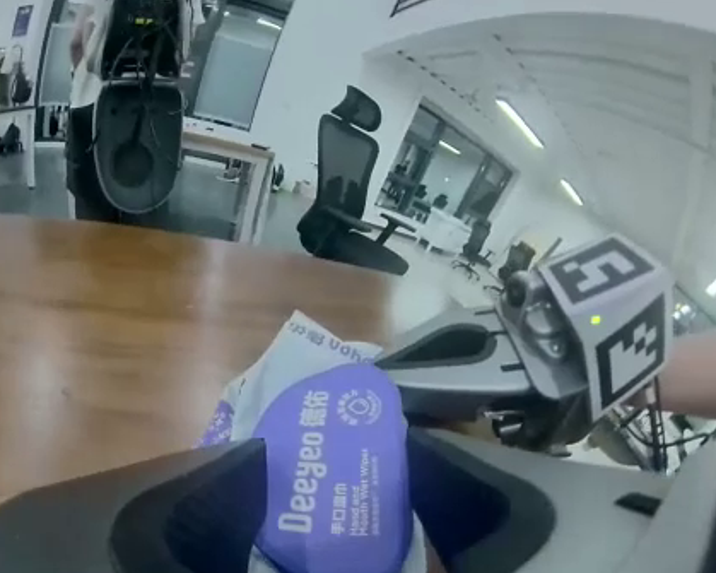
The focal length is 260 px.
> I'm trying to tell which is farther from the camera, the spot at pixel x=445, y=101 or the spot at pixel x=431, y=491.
The spot at pixel x=445, y=101.
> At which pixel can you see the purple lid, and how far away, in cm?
x=334, y=478, 8.2 centimeters
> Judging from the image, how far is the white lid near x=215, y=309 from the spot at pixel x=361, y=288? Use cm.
I can't tell, because I don't see any white lid.
